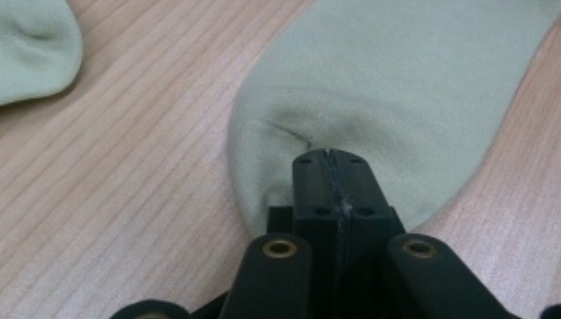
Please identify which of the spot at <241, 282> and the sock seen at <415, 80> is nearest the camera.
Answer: the spot at <241, 282>
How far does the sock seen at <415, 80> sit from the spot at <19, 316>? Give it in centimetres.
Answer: 12.6 cm
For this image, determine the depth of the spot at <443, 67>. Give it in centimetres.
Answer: 13.4 cm
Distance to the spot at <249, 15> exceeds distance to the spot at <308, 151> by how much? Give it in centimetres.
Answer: 4.2 cm
